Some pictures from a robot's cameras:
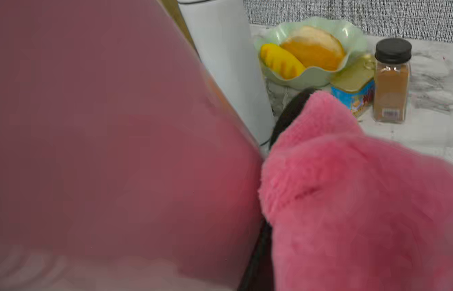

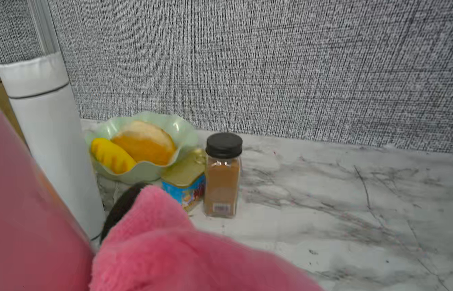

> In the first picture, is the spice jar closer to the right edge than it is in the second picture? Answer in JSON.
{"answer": "yes"}
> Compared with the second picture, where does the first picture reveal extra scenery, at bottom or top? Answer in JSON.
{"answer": "bottom"}
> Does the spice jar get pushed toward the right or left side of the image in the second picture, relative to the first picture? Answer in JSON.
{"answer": "left"}
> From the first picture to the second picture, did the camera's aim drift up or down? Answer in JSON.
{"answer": "up"}
